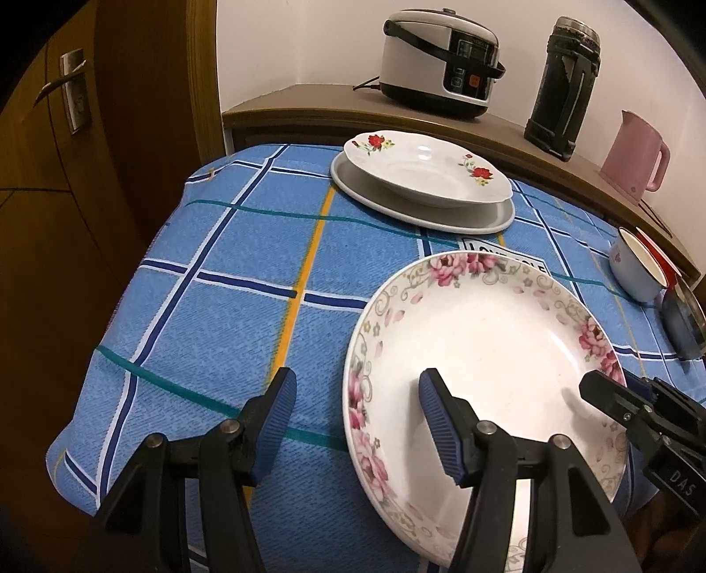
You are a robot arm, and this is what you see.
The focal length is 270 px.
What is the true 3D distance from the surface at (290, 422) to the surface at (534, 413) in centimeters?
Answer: 12.9
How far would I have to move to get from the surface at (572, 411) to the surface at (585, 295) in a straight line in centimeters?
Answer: 13.6
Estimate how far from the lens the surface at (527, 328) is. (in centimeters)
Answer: 15.0
